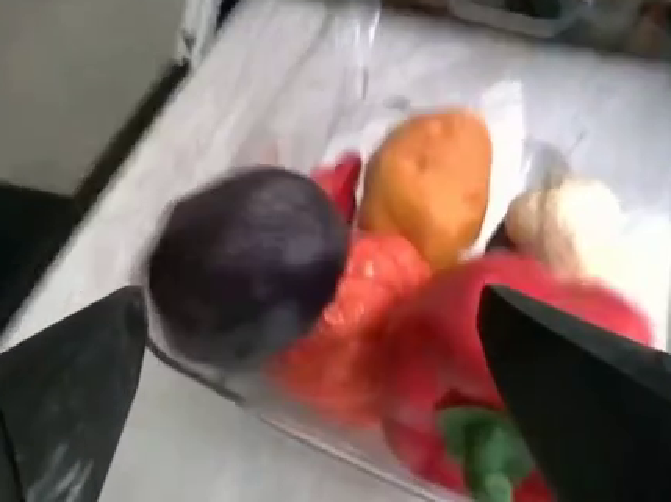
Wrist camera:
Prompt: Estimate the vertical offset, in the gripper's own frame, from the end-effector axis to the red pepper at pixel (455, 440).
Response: 4.3 centimetres down

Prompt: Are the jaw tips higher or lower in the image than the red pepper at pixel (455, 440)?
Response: higher

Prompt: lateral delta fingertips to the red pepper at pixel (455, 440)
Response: 3.8 centimetres right

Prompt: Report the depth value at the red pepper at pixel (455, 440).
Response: 13.2 centimetres

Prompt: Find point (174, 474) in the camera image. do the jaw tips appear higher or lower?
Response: higher

